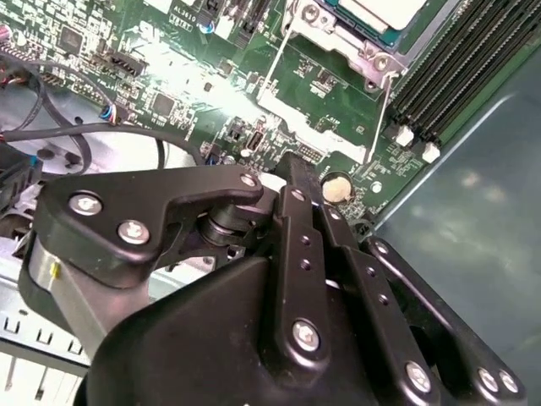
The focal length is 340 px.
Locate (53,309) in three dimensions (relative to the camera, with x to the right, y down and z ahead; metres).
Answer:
(-0.052, 0.026, 0.079)

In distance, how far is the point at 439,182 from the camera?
20.4cm

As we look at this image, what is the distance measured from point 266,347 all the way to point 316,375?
0.035ft

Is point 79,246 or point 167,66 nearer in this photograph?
point 79,246

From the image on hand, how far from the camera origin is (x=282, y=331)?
6.3 centimetres

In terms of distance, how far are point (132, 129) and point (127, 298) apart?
15.8 centimetres

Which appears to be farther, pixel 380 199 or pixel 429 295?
pixel 380 199

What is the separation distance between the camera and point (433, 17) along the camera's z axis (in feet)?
0.563

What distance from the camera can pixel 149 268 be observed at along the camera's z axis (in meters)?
0.073

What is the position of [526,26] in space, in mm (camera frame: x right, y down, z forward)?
(133, -90, 172)

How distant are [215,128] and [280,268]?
0.488 ft

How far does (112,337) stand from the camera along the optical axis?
58mm

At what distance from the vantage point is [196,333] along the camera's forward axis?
63mm

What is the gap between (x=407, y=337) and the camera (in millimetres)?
79

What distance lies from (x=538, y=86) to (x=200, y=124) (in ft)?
0.610

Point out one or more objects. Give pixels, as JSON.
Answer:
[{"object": "thin wire lever", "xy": [377, 134]}]

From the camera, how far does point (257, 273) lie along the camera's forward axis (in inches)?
3.39

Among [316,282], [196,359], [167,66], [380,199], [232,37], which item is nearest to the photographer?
[196,359]
